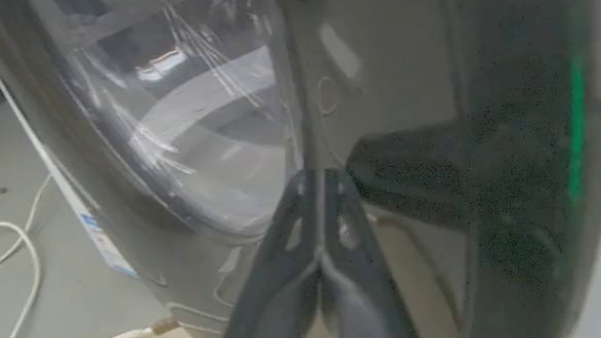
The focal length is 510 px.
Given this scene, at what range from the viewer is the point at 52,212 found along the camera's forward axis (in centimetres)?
87.7

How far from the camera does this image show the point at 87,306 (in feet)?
2.313

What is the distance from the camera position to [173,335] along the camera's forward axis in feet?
1.585

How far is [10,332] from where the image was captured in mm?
690

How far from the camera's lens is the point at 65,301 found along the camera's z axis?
717 millimetres

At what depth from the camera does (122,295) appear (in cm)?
70.9

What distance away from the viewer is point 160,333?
47.7 centimetres

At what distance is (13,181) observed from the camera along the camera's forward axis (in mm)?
966
